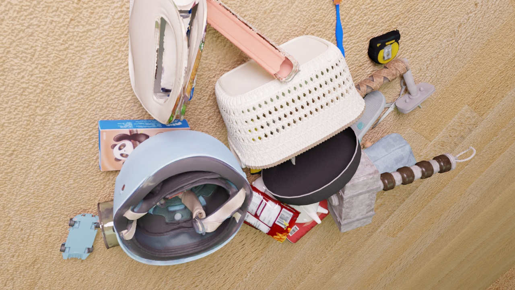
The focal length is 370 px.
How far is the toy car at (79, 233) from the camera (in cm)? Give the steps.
Opposite edges: (87, 213), (74, 257)
Actual size parallel to the image plane: about 9.2 cm
Size in the image = sqrt((87 - 74)^2 + (257 - 213)^2) = 46 px
Distance from the camera = focal length * actual size / size in the image = 370 * 9.2 / 46 = 74.0 cm
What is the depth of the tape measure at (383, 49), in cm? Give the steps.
Opposite edges: (384, 33), (384, 64)
Actual size parallel to the image plane: about 6.1 cm
Size in the image = 64 - 33 = 31 px
Distance from the camera = focal length * actual size / size in the image = 370 * 6.1 / 31 = 72.8 cm
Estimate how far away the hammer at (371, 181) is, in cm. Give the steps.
Opposite edges: (340, 231), (472, 147)
Actual size parallel to the image plane: about 33.4 cm
Size in the image = sqrt((472 - 340)^2 + (231 - 147)^2) = 156 px
Distance from the camera = focal length * actual size / size in the image = 370 * 33.4 / 156 = 79.2 cm
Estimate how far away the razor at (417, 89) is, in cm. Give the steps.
Opposite edges: (424, 82), (402, 113)
Actual size parallel to the image plane: about 8.4 cm
Size in the image = sqrt((424 - 402)^2 + (113 - 82)^2) = 38 px
Distance from the camera = focal length * actual size / size in the image = 370 * 8.4 / 38 = 81.8 cm
